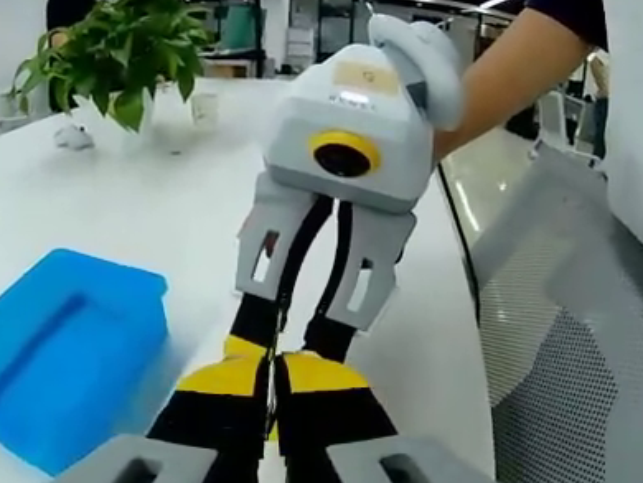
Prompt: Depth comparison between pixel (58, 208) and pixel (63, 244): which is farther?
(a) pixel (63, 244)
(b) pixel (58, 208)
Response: b

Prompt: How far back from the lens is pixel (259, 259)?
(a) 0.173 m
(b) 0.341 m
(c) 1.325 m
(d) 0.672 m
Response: a

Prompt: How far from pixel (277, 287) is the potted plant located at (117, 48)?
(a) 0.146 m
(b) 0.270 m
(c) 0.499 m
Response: c

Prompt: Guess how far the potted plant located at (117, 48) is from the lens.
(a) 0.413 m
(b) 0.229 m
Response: a

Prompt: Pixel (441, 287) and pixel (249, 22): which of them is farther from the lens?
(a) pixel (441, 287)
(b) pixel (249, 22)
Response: b

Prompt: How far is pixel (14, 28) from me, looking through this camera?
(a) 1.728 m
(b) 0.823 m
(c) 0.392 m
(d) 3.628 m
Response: a

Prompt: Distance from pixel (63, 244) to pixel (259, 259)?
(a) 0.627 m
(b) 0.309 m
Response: b

